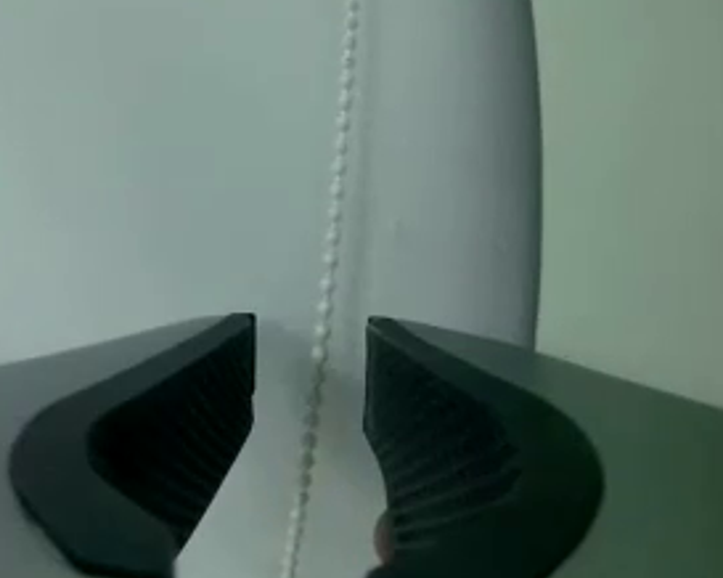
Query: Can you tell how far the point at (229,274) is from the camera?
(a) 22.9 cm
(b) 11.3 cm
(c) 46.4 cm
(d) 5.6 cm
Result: (b)
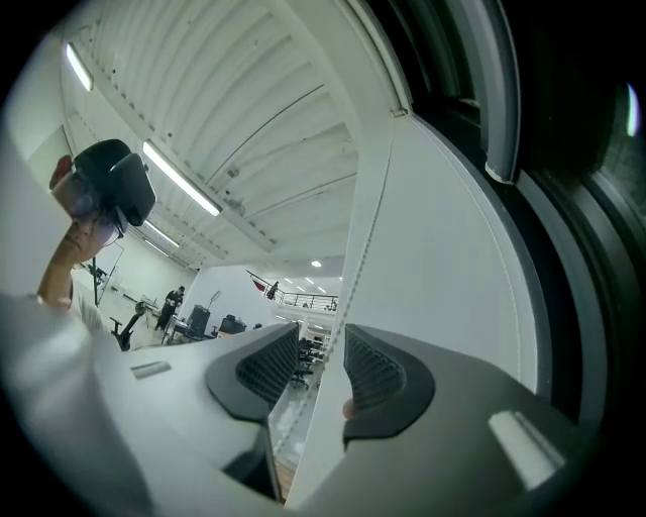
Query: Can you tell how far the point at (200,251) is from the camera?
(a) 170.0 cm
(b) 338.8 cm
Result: (b)
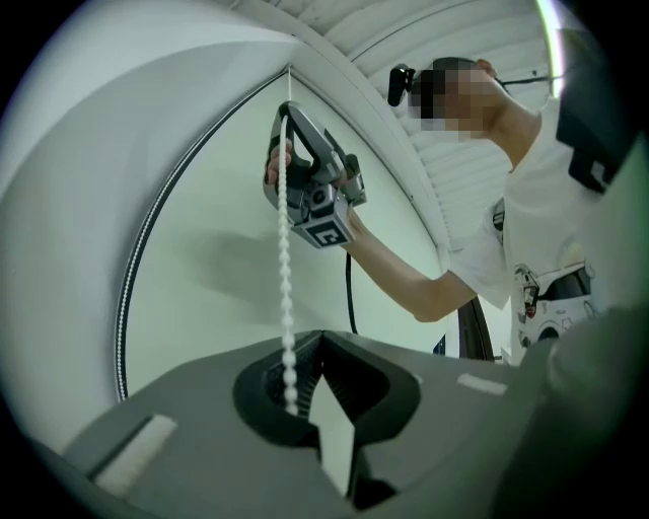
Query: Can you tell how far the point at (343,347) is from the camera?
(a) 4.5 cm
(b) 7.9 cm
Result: (b)
